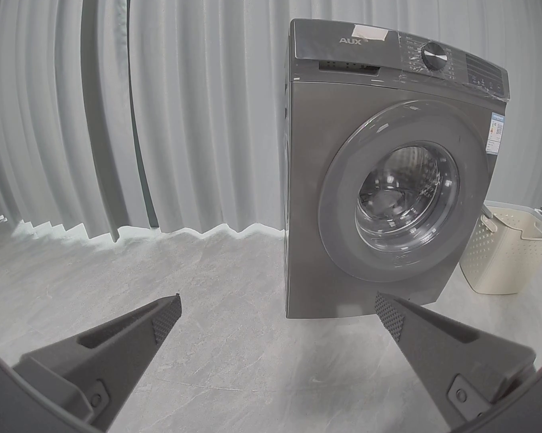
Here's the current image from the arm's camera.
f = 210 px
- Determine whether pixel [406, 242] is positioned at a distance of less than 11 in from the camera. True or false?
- False.
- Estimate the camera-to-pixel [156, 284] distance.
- 32.9 in.
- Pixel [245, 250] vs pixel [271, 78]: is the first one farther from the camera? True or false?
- True.
